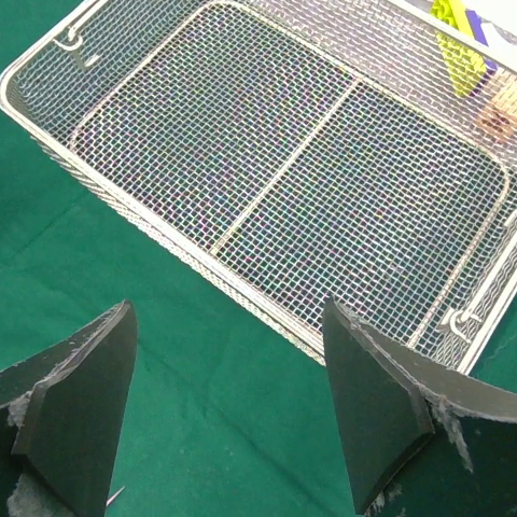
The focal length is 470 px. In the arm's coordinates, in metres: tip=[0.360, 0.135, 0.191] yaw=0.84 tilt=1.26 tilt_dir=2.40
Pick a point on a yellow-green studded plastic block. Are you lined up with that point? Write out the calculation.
Yellow-green studded plastic block: pixel (465, 64)
Spot straight below the gripper: (222, 379)
Gap right in the picture ≈ 0.181 m
Gap up in the picture ≈ 0.228 m
Picture right, in the arm's axes = (cos(yaw), sin(yaw)) = (cos(0.84), sin(0.84)) = (0.667, 0.745)
Picture up, in the arm's axes = (-sin(yaw), cos(yaw)) = (-0.745, 0.667)
Move = gap right * picture right + gap up * picture up = 0.181 * (0.667, 0.745) + 0.228 * (-0.745, 0.667) = (-0.049, 0.287) m
Goal = tip + move = (0.360, 0.135) + (-0.049, 0.287) = (0.311, 0.422) m
Length of the move = sqrt((-0.049)^2 + 0.287^2) = 0.291 m
Lined up (within 0.02 m)? 0.291 >= 0.02, so no
